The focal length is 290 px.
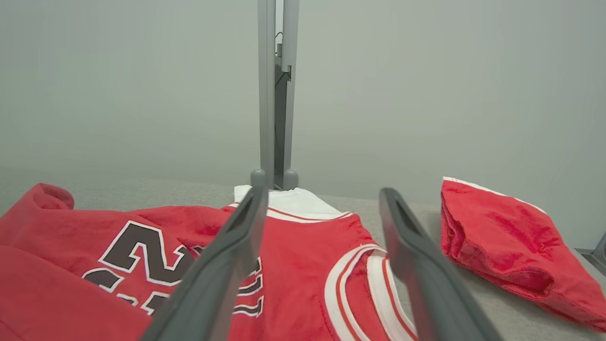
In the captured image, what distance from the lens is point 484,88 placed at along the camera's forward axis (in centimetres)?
62.0

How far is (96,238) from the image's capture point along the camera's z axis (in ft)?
0.812

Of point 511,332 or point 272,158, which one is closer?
point 511,332

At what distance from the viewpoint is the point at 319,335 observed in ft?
0.661

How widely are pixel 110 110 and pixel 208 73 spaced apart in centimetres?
27.3

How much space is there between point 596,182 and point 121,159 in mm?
1276

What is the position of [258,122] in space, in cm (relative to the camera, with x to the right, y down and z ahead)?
(-10.7, -11.7, 70.3)

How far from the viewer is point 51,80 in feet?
2.299

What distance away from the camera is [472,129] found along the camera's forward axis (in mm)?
662

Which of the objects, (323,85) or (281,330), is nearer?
(281,330)

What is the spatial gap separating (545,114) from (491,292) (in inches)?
23.74

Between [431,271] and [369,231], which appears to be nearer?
[431,271]

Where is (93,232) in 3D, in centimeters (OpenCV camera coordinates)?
(-17.8, 5.2, 24.9)

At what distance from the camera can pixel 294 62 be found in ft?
2.129

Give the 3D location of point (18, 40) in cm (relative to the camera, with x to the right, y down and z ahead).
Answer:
(-64.5, -29.4, 66.6)

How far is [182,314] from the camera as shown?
2.46 inches

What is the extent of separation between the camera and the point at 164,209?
305 mm

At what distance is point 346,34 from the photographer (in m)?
0.610

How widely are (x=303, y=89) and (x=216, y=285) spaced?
0.640 m

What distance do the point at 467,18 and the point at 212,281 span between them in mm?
707

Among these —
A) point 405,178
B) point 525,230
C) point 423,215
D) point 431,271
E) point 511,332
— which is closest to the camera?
point 431,271

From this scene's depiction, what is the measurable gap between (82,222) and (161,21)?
53.4 centimetres

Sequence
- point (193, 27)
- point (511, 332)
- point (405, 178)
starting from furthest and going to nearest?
point (405, 178)
point (193, 27)
point (511, 332)
